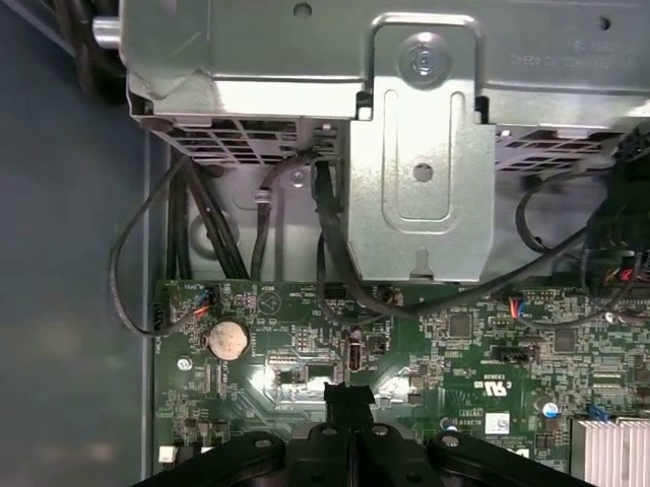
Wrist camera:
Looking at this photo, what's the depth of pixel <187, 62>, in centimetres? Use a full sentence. The depth of pixel <187, 62> is 13.0 centimetres.
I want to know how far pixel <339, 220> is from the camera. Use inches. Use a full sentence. In camera coordinates, pixel <339, 220> has a depth of 5.7 inches.
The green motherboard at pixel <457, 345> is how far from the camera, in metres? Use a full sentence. The green motherboard at pixel <457, 345> lies at roughly 0.218 metres from the camera.
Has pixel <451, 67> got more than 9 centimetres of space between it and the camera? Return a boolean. true
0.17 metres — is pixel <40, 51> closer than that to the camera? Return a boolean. true
